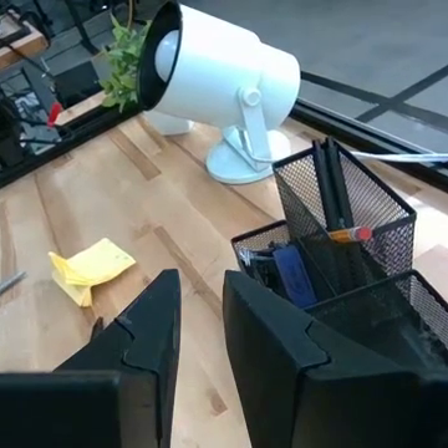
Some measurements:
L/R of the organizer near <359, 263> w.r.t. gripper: right
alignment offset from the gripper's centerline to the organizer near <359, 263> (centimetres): 11.3 to the right and 6.4 down
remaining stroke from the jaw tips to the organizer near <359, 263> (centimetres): 14.3
